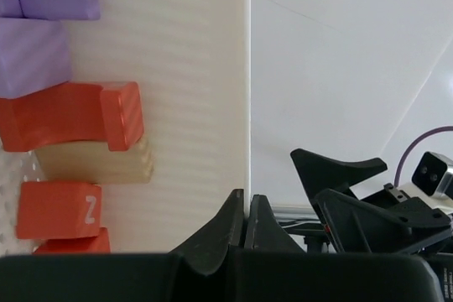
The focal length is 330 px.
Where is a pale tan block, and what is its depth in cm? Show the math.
Position in the image: (88, 162)
Opposite edges: (42, 168), (152, 158)
Span in the image = sqrt((152 - 42)^2 + (168 - 158)^2) = 110 px
True span: about 7.1 cm
Distance from the camera = focal length * true span / span in the image = 330 * 7.1 / 110 = 21.3 cm
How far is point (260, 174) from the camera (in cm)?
80.8
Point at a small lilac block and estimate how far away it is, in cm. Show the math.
Position in the image: (32, 59)
Opposite edges: (32, 19), (32, 92)
Span in the image = 92 - 19 = 73 px
True span: about 3.6 cm
Distance from the camera = focal length * true span / span in the image = 330 * 3.6 / 73 = 16.3 cm
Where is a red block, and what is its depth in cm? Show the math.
Position in the image: (97, 244)
Opposite edges: (46, 242), (108, 240)
Span in the image = sqrt((108 - 46)^2 + (242 - 240)^2) = 62 px
True span: about 4.0 cm
Distance from the camera = focal length * true span / span in the image = 330 * 4.0 / 62 = 21.3 cm
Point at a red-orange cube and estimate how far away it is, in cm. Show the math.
Position in the image: (56, 209)
Opposite edges: (18, 210), (100, 210)
Span in the image = 100 - 18 = 82 px
True span: about 4.9 cm
Distance from the camera = focal length * true span / span in the image = 330 * 4.9 / 82 = 19.7 cm
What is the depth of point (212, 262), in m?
0.070
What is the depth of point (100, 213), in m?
0.212
